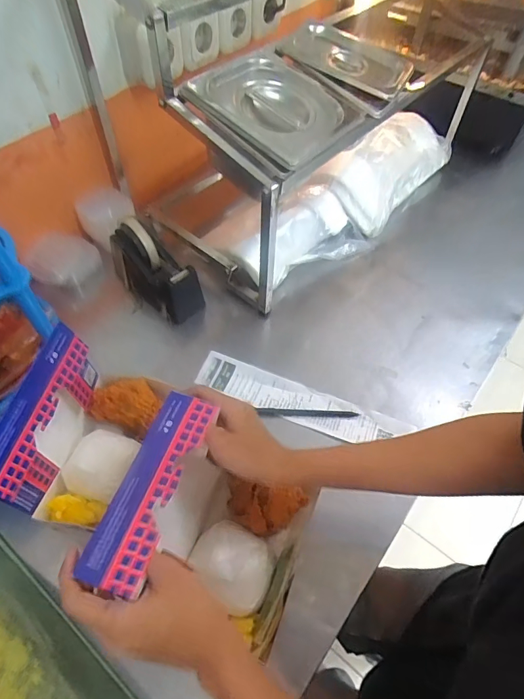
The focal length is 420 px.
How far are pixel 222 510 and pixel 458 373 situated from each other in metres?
0.374

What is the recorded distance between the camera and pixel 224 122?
1.590ft

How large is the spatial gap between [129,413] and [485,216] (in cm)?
72.0

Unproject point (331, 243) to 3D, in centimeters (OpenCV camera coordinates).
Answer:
(11.7, -17.7, 70.6)

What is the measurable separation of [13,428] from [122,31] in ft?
1.735

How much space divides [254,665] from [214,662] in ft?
0.094

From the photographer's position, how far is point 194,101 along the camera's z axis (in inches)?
19.43

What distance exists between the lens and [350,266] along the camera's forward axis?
0.726 m

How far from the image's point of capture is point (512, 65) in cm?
78.6

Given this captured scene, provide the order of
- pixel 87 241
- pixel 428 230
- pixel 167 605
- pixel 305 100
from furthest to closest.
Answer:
1. pixel 428 230
2. pixel 87 241
3. pixel 305 100
4. pixel 167 605

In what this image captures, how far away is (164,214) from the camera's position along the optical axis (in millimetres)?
689

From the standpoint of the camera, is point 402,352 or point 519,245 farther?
point 519,245

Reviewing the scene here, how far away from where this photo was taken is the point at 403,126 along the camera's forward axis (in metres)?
0.783

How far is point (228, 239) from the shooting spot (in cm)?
68.9

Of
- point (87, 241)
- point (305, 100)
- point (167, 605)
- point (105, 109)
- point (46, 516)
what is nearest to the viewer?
point (167, 605)

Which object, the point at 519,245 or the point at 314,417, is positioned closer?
the point at 314,417

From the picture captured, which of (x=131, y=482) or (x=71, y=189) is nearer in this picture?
(x=131, y=482)

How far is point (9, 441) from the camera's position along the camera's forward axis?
389mm

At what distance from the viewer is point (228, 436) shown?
39.9cm

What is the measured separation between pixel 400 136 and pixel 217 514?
2.321 feet

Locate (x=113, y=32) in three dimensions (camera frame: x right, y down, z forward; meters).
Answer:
(-0.200, -0.427, 0.571)

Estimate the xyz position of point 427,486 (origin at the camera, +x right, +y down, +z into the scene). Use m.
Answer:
(0.146, 0.120, 0.374)

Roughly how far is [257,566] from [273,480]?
0.098m
